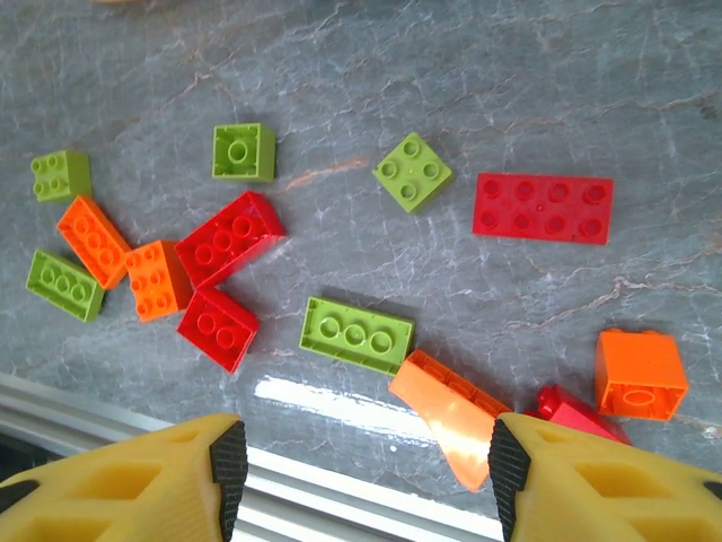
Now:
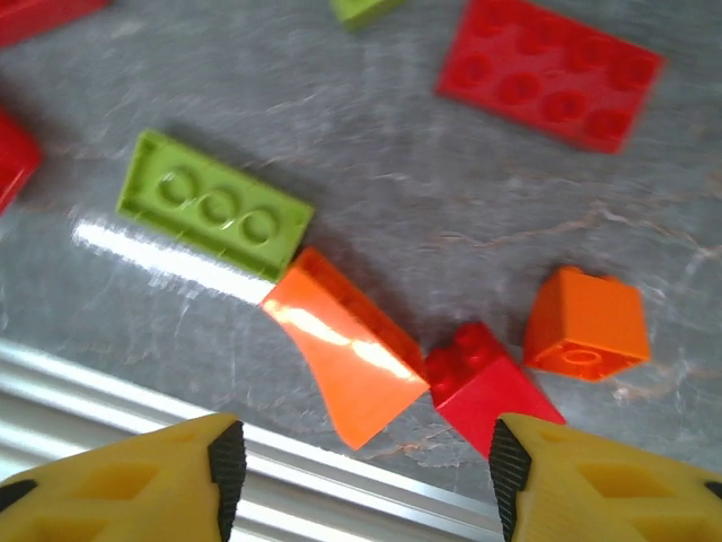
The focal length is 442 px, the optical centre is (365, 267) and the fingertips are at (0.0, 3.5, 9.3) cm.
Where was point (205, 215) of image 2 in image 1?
[350, 339]
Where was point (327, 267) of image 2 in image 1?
[431, 360]
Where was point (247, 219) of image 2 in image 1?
[374, 337]
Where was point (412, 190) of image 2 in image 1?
[478, 298]
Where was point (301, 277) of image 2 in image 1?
[412, 368]
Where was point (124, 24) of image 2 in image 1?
[295, 242]
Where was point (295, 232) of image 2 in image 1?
[405, 340]
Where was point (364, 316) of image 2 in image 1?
[462, 390]
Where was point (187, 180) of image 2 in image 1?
[336, 320]
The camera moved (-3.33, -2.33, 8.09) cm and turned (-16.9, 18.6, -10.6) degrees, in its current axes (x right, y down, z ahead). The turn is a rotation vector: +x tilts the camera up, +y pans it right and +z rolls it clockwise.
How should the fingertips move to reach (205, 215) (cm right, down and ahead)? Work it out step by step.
Same point in image 1: (350, 339)
Lens distortion: small
With the camera's turn undone = (350, 339) rotated by (16.9, -18.6, 10.6) degrees = (198, 189)
Parallax in y = 189 - 215 = -26 px
Pixels from centre = 189 - 267 = -78 px
Depth = (focal length * move down - pixels from centre * move ahead) / parallax = (442 * (-2.33) - (-78) * 8.09) / (-26) = (-1029.86 - (-631.02)) / (-26) = -398.84 / (-26) = 15.3 cm
Right of the camera = (x - centre x) * depth / focal length = (205 - 365) * 15.3 / 442 = -5.5 cm
Down from the camera = (y - centre y) * depth / focal length = (215 - 267) * 15.3 / 442 = -1.8 cm
Offset = (right, down, depth) - fingertips = (-5.5, -1.8, 15.3) - (0.0, 3.5, 9.3) = (-5.5, -5.3, 6.0) cm
If I closed now, would that point be between the fingertips? no
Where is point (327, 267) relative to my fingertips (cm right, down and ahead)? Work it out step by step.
Same point in image 1: (431, 360)
Lens distortion: small
With the camera's turn undone = (431, 360) rotated by (16.9, -18.6, 10.6) degrees = (280, 225)
Parallax in x = 280 - 327 = -47 px
Pixels from centre = 280 - 365 = -85 px
Depth = (focal length * move right - pixels from centre * move ahead) / parallax = (442 * (-3.33) - (-85) * 8.09) / (-47) = (-1471.86 - (-687.65)) / (-47) = -784.21 / (-47) = 16.7 cm
Right of the camera = (x - centre x) * depth / focal length = (327 - 365) * 16.7 / 442 = -1.4 cm
Down from the camera = (y - centre y) * depth / focal length = (267 - 267) * 16.7 / 442 = 0.0 cm
Offset = (right, down, depth) - fingertips = (-1.4, 0.0, 16.7) - (0.0, 3.5, 9.3) = (-1.4, -3.5, 7.4) cm
If I closed now, would that point be between the fingertips? no
